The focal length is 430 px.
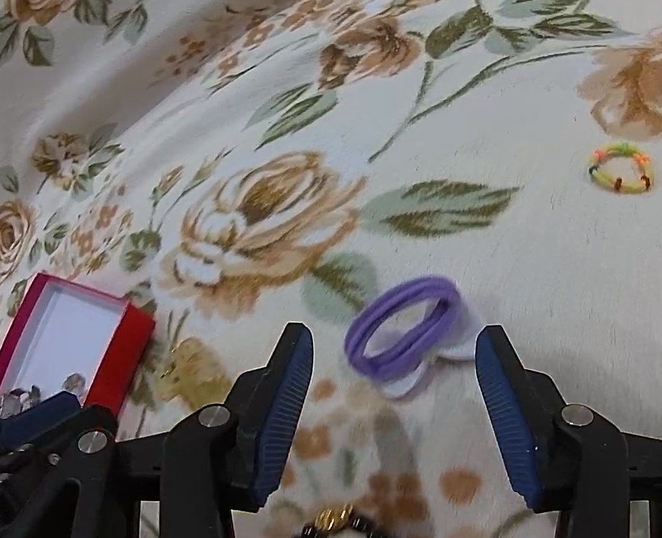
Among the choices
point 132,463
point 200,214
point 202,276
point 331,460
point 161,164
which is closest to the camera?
point 132,463

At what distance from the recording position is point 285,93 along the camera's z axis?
1.048 feet

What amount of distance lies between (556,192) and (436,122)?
0.286 ft

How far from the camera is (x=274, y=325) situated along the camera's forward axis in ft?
0.689

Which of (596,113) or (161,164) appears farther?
(161,164)

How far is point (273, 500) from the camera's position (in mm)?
167

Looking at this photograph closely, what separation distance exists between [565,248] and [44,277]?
450 millimetres

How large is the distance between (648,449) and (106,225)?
0.441 meters

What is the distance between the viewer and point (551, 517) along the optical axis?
0.109 metres

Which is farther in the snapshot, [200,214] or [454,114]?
[200,214]

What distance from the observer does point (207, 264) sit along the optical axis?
26.3 cm

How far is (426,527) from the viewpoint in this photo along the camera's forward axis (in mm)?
130

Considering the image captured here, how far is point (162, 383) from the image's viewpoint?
0.793 ft

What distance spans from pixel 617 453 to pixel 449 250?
0.126 meters

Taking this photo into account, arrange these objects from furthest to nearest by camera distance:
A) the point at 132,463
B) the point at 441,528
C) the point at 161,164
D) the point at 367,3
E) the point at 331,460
the point at 161,164 → the point at 367,3 → the point at 331,460 → the point at 441,528 → the point at 132,463

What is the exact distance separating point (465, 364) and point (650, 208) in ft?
0.323

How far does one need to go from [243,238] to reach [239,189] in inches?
1.78

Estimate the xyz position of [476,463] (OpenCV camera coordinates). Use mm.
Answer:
(48, 69, 132)

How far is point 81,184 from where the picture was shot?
47.8 centimetres

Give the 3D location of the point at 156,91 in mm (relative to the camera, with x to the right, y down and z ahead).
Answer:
(-207, -196, 436)

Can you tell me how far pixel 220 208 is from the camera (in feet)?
0.934

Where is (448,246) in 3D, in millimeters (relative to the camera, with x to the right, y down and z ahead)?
(50, -9, 179)

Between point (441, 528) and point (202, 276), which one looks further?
point (202, 276)
